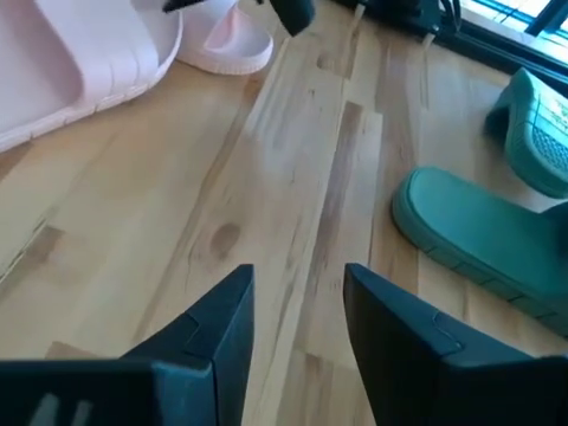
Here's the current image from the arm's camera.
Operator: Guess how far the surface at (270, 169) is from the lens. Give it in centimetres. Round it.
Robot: 33 centimetres
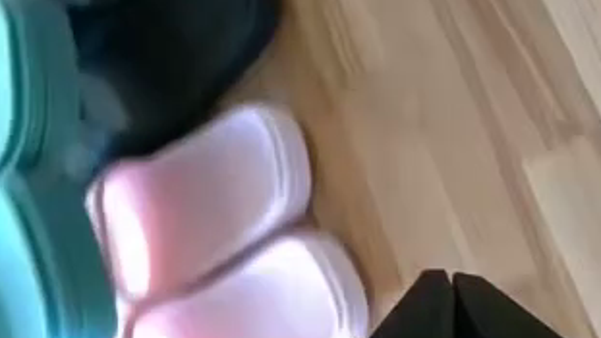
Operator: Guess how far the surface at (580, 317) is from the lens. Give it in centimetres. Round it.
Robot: 27 centimetres
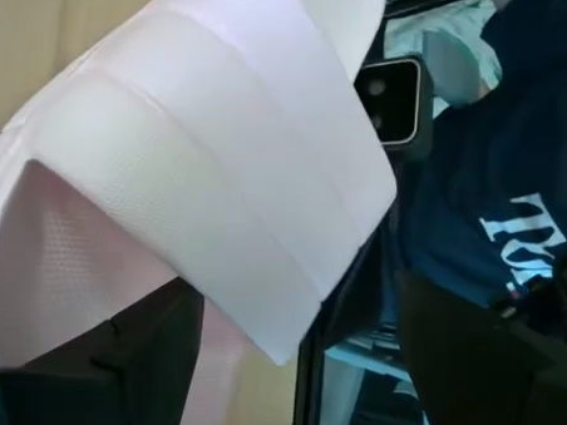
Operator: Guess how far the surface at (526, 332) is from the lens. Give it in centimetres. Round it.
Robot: 7 centimetres
